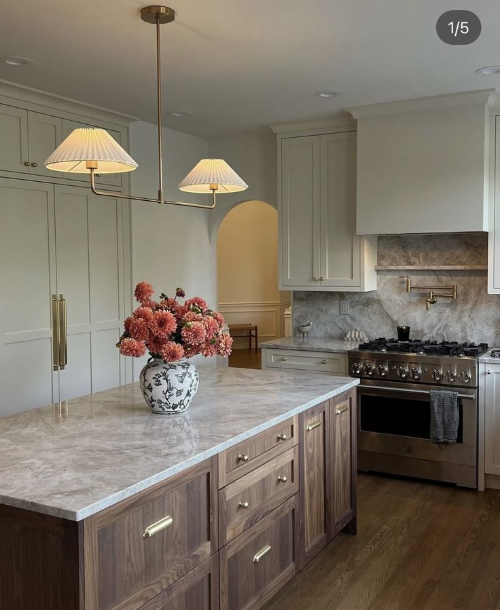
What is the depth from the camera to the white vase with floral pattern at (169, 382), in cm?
265.2
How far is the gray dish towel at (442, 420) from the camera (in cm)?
427.7
